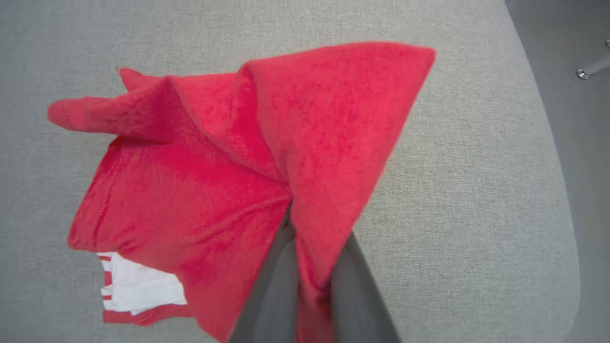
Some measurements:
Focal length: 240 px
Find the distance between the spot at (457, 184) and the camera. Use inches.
I'd estimate 7.9 in.

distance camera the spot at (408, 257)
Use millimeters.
That's 185 mm.

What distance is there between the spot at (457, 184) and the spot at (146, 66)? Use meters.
Somewhere around 0.304 m.

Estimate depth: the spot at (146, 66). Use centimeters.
The camera is 21.8 cm from the spot at (146, 66).

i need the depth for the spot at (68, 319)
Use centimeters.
Around 17.7 cm.

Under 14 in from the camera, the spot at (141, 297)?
yes

